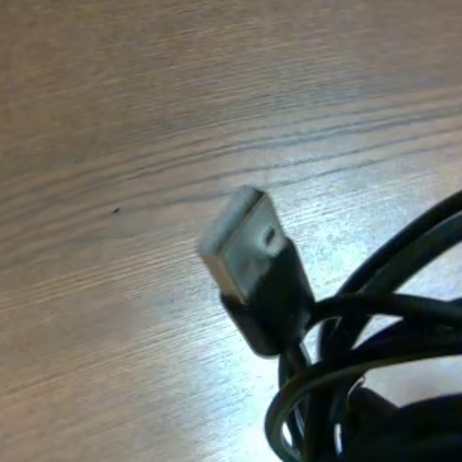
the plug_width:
14 millimetres
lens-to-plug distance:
69 millimetres
